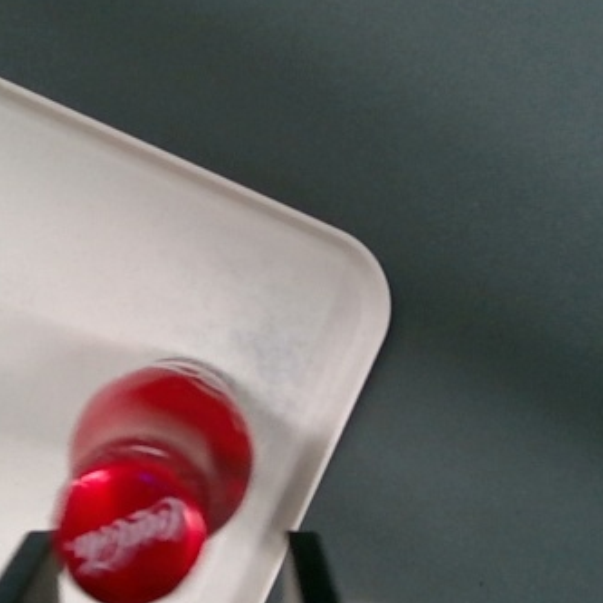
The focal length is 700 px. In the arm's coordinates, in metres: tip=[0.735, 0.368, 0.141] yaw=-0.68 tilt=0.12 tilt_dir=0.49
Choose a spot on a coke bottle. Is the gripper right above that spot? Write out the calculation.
Coke bottle: at (156, 477)
Spot straight below the gripper: (162, 566)
Offset right in the image ≈ -0.001 m
Offset up in the image ≈ 0.021 m
Image right, in the arm's axes = (cos(yaw), sin(yaw)) = (cos(-0.68), sin(-0.68)) = (0.778, -0.629)
Image up, in the arm's axes = (-sin(yaw), cos(yaw)) = (0.629, 0.778)
Move = offset right · image right + offset up · image up = -0.001 · (0.778, -0.629) + 0.021 · (0.629, 0.778) = (0.012, 0.017) m
Target = tip + move = (0.735, 0.368) + (0.012, 0.017) = (0.747, 0.385) m
Distance to move = √(0.012² + 0.017²) = 0.021 m
Lined up (within 0.02 m)? 0.021 ≥ 0.02, so no
